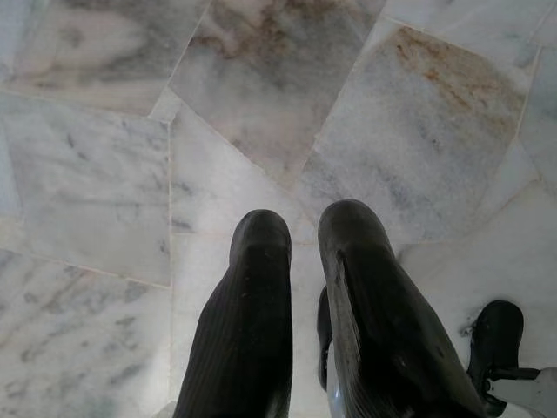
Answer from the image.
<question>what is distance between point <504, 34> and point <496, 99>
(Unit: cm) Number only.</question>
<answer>12.2</answer>
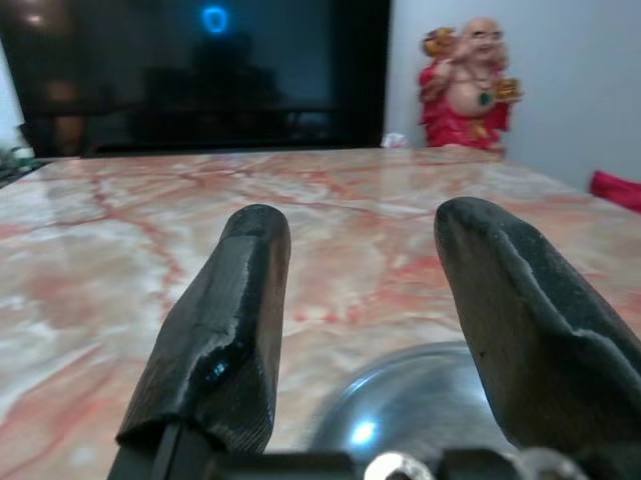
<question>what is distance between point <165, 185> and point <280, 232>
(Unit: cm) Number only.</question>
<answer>59.9</answer>
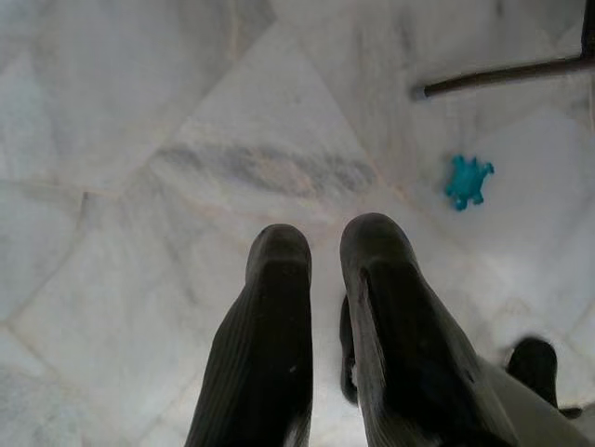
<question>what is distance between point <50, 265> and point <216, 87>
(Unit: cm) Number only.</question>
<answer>43.4</answer>
